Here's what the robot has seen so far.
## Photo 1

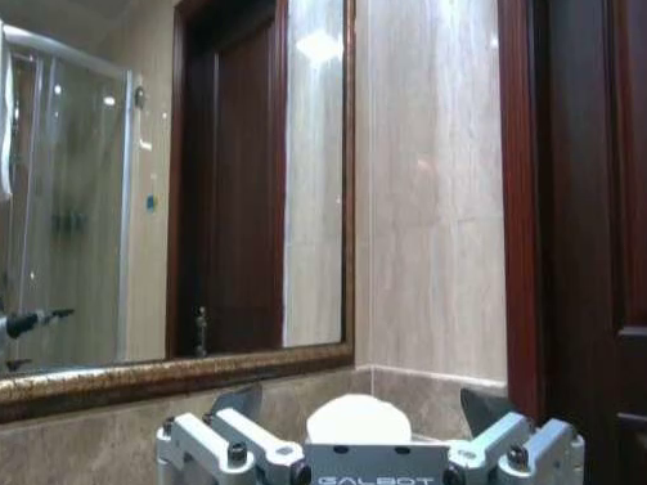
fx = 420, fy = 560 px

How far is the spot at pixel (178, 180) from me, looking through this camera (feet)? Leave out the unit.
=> 5.9
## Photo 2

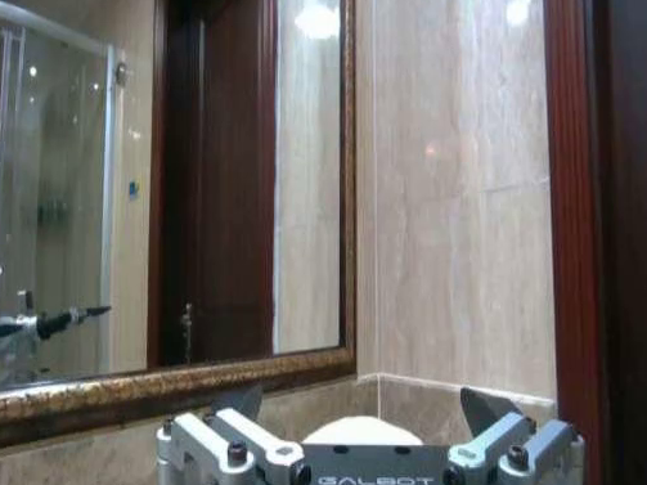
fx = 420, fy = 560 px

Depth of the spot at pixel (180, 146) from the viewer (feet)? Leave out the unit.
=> 5.4
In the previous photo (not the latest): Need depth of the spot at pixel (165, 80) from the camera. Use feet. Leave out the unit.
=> 6.4
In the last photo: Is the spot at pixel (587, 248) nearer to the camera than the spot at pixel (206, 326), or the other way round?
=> spot at pixel (587, 248)
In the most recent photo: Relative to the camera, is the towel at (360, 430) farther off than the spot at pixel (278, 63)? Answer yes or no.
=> no
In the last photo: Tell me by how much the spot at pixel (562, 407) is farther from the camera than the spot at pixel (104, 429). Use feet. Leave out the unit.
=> 0.4
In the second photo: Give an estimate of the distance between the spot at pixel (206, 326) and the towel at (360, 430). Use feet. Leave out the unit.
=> 3.2
